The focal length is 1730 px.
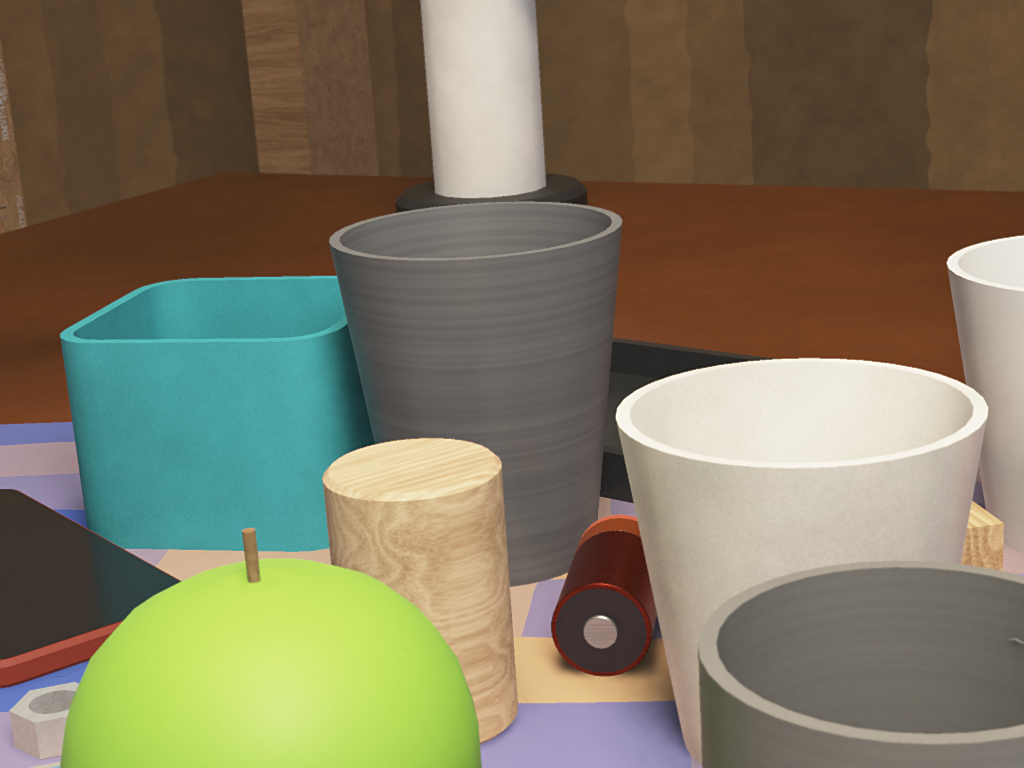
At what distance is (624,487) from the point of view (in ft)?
1.86

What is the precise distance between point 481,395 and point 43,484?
0.718 feet

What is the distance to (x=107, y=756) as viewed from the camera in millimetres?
306

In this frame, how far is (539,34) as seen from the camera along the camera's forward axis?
3064 mm

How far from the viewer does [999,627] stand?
0.30 metres

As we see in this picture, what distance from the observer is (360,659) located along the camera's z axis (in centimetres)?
31.1

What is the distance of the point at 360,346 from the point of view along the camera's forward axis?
499 millimetres

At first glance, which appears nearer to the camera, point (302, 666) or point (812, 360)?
point (302, 666)

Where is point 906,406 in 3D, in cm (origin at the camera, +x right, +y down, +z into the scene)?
(9.4, 0.5, 41.1)

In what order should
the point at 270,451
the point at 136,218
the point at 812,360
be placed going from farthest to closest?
the point at 136,218
the point at 270,451
the point at 812,360

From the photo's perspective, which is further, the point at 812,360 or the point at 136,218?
the point at 136,218

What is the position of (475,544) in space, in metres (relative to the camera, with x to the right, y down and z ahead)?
(-0.008, 0.037, 0.400)

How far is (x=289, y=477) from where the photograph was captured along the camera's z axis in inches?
21.19

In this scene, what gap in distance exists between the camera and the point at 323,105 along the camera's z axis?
235.7cm

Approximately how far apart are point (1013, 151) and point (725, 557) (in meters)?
2.87

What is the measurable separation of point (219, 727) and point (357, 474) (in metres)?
0.12

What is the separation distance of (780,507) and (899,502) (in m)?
0.03
